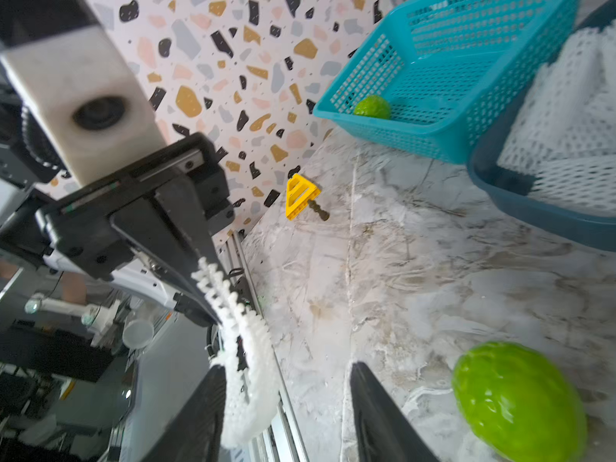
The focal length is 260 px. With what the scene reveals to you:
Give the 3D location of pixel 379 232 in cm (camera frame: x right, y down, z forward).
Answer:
(11.0, 0.2, 41.6)

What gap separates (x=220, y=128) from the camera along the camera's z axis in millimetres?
661

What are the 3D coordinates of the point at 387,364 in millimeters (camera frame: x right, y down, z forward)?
(91, 145, 311)

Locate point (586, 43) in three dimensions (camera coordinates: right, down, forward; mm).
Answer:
(258, -162, 261)

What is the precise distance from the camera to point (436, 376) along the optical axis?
276mm

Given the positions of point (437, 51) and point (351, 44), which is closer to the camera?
point (437, 51)

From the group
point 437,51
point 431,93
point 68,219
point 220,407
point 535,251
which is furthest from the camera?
point 437,51

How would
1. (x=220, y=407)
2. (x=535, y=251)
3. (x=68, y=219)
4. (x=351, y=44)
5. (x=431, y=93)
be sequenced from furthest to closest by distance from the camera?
(x=351, y=44)
(x=431, y=93)
(x=535, y=251)
(x=68, y=219)
(x=220, y=407)

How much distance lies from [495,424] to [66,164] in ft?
0.965

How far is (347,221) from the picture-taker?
0.476 meters

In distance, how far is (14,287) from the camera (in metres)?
0.685

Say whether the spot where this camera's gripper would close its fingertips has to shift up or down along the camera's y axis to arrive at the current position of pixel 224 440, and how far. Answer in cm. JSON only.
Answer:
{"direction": "down", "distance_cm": 2.9}

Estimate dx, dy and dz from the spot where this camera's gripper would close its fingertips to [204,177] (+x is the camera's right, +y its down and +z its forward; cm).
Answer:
(-5.4, -7.9, 5.1)

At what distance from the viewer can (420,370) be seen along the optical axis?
0.941 feet

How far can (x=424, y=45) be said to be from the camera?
540 millimetres

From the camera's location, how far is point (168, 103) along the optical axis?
1.961ft

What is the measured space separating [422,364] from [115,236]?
0.304 metres

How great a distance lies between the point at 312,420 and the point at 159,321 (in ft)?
2.330

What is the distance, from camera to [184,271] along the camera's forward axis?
13.0 cm

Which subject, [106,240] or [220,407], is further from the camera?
[106,240]

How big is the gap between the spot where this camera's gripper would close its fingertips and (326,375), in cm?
29.0

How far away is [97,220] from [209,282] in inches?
2.54

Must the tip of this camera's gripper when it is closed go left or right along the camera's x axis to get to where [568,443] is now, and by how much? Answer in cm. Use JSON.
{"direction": "right", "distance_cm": 16.5}

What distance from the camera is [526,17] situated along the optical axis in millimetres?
384

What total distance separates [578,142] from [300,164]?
594 millimetres

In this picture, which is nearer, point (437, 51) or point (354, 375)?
point (354, 375)

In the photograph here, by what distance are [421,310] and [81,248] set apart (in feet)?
1.066
